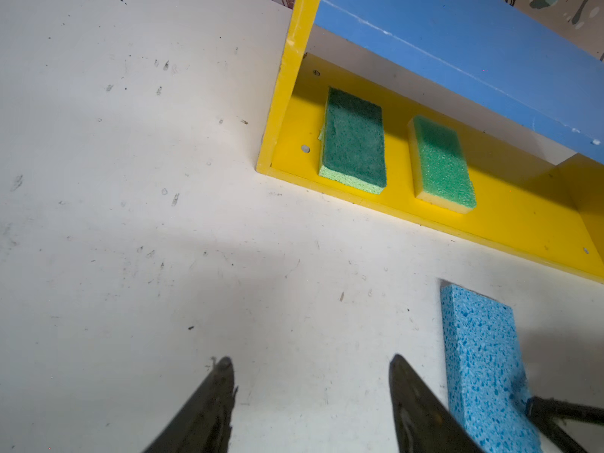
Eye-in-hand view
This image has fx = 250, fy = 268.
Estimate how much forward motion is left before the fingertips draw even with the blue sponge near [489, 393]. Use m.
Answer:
Looks like 0.067 m.
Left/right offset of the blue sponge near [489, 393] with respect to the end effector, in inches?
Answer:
Best guess: 5.9 in right.
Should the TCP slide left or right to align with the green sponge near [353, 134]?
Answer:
Right, I think.
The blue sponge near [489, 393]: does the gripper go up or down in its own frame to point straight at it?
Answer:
It's down in the gripper's frame.
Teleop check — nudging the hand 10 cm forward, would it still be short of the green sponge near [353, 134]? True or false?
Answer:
true
